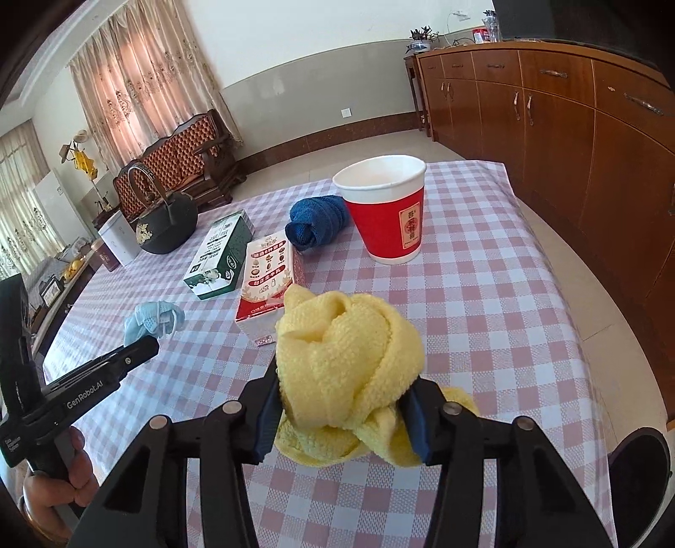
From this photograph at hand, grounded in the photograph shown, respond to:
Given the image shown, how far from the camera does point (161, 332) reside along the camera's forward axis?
0.546ft

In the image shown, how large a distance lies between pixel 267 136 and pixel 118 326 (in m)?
2.428

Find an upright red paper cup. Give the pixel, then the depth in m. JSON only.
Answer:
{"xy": [386, 211], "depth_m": 0.181}

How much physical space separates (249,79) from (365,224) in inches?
99.96

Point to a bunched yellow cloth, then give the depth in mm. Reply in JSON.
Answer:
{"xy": [346, 367], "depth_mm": 75}

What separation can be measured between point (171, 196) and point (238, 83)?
2.268m

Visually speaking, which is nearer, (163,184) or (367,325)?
(367,325)

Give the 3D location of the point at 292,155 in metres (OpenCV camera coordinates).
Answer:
(-0.478, -1.337, 2.296)

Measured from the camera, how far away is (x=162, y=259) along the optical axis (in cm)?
42.0

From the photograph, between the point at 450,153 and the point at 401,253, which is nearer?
the point at 401,253

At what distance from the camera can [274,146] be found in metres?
2.207

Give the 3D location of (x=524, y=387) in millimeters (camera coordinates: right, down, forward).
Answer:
(111, 58, 119)

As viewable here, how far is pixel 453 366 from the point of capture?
146 mm

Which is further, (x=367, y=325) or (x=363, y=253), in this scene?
(x=363, y=253)

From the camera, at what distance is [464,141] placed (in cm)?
128.5

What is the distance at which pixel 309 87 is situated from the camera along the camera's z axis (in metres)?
1.810

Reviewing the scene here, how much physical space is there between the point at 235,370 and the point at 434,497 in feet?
0.560

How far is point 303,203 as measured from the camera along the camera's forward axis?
0.237 meters

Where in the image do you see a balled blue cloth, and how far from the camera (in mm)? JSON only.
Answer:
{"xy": [317, 226], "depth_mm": 227}

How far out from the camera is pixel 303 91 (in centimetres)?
183.1
